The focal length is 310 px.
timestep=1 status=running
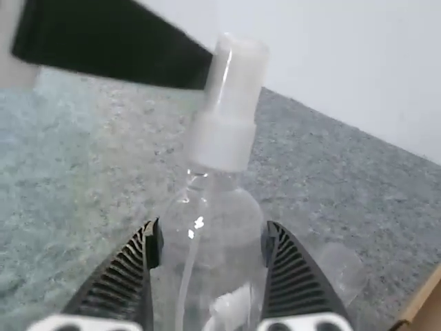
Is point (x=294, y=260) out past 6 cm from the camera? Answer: yes
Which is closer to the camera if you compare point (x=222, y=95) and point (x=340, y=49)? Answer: point (x=222, y=95)
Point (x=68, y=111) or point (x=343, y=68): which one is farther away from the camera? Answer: point (x=343, y=68)
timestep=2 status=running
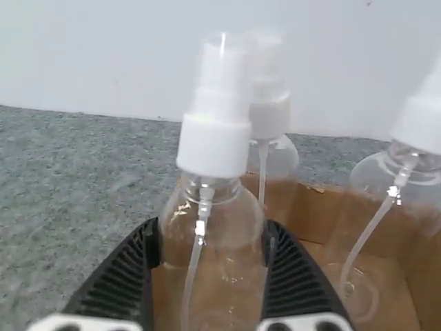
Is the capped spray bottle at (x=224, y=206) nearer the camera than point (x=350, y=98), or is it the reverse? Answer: the capped spray bottle at (x=224, y=206)
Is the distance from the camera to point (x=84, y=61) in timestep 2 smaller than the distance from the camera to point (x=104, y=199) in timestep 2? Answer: no
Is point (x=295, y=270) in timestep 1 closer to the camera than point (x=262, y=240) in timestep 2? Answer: yes
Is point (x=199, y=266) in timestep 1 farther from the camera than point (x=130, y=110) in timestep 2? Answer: no
